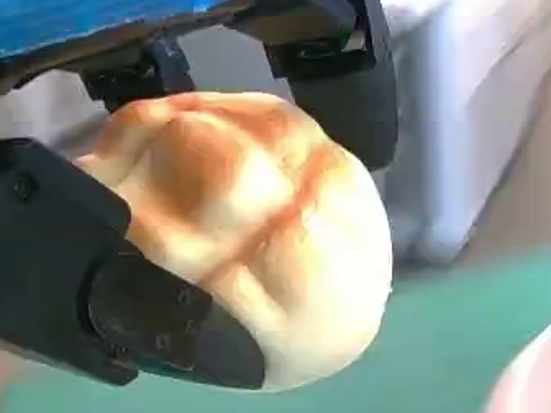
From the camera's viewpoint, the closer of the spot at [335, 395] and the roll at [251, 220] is the roll at [251, 220].
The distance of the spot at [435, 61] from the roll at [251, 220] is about 109 cm.
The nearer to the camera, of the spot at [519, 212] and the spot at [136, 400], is the spot at [136, 400].
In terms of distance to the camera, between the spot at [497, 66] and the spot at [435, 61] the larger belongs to the spot at [497, 66].
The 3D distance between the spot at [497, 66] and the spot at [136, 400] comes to 135 cm.
